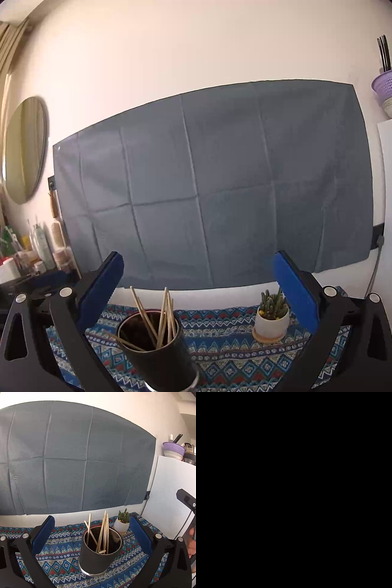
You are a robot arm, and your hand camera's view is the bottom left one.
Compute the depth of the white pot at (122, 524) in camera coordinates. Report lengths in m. 0.410m
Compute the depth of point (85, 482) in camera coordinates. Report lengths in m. 0.483m
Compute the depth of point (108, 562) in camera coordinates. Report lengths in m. 0.188m
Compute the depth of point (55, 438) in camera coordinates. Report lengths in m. 0.335m
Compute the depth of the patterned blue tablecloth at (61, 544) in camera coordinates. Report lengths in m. 0.315m
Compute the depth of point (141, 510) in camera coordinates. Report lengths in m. 0.861m
